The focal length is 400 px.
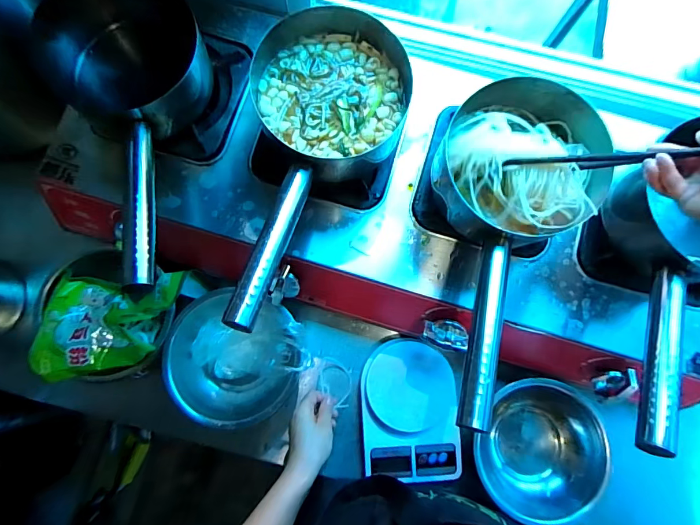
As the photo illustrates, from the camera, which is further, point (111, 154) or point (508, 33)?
point (508, 33)

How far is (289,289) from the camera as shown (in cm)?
53.5

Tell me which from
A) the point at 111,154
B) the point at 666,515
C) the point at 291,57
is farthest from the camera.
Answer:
the point at 666,515

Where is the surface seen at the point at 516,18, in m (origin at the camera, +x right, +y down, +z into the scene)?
(0.645, -0.948, 1.566)

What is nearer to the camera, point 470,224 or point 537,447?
point 470,224

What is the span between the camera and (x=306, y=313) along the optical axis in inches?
23.29

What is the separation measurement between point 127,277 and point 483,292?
1.184ft

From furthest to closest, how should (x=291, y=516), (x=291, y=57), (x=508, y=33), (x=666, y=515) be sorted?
(x=508, y=33)
(x=666, y=515)
(x=291, y=57)
(x=291, y=516)

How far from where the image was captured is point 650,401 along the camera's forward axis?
0.386 meters

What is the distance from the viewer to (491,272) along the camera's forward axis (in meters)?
0.437

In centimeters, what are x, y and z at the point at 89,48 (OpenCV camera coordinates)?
(-33.4, -27.4, 50.6)

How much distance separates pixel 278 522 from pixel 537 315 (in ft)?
1.316

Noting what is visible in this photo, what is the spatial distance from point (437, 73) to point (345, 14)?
0.652 ft

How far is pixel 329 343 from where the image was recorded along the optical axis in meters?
0.612

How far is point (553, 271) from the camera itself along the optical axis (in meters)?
0.529

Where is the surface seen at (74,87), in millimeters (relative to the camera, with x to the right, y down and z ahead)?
(-355, -226, 509)

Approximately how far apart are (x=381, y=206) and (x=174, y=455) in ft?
3.772

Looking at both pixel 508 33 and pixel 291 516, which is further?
pixel 508 33

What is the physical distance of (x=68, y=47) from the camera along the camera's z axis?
487 millimetres

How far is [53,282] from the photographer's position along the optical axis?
555 mm

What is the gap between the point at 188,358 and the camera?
1.841ft

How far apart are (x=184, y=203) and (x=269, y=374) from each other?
26.5cm

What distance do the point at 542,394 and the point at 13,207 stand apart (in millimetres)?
909
